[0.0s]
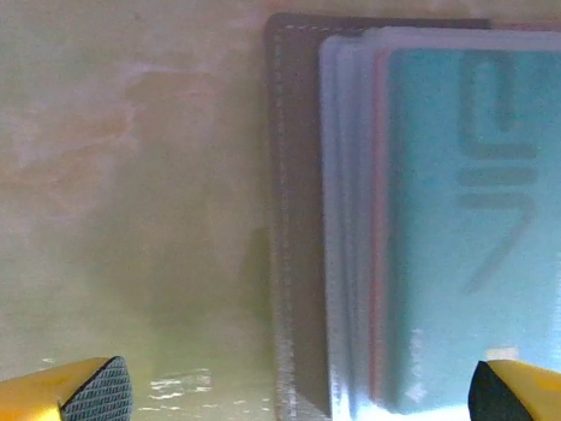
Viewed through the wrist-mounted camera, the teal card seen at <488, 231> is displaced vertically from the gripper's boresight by 1.3 cm up.
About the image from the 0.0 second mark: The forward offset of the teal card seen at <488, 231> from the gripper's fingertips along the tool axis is 2.7 cm.
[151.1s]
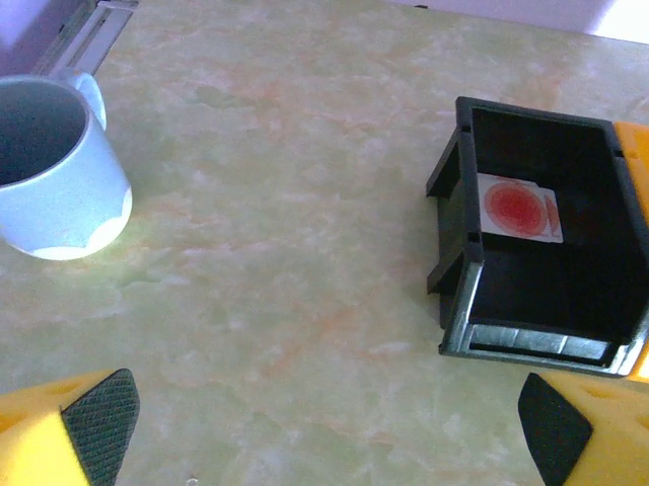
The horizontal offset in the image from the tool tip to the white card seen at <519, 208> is 15.5 cm to the right.
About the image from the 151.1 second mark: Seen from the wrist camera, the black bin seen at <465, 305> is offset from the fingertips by 8.0 cm to the right.
